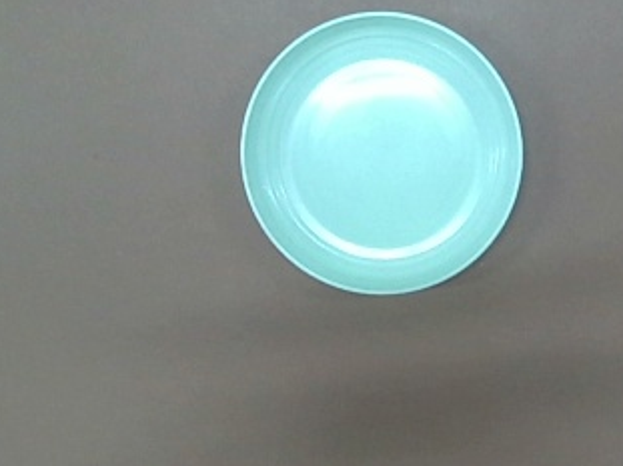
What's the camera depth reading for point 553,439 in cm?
57.6 cm

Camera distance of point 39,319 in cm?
62.4 cm

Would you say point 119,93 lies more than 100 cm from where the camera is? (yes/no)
no

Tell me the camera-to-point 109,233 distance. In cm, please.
60.6 cm

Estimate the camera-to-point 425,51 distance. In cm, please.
54.3 cm

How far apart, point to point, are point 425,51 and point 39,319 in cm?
35.6 cm

